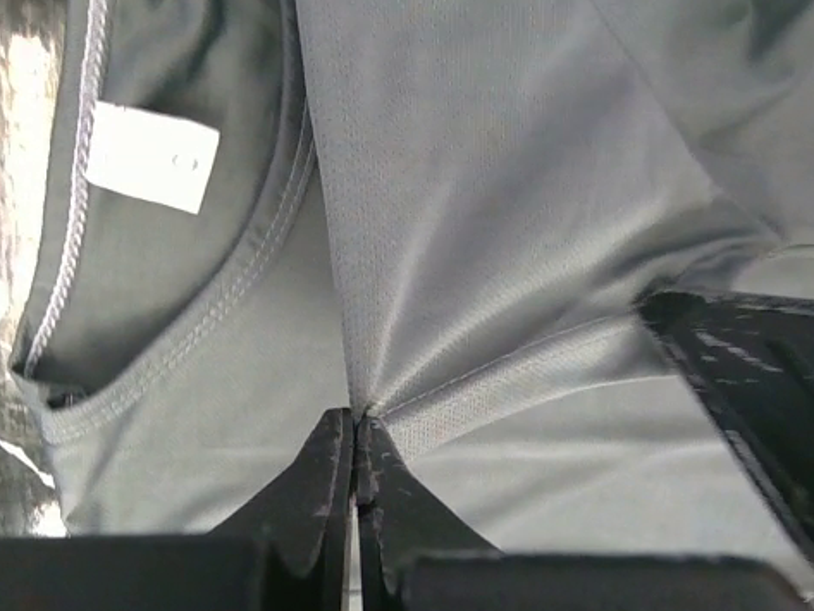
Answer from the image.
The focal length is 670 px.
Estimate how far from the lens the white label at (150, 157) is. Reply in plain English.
In camera coordinates, the white label at (150, 157) has a depth of 17.8 centimeters.
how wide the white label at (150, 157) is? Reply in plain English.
The physical width of the white label at (150, 157) comes out to 3.1 centimeters.
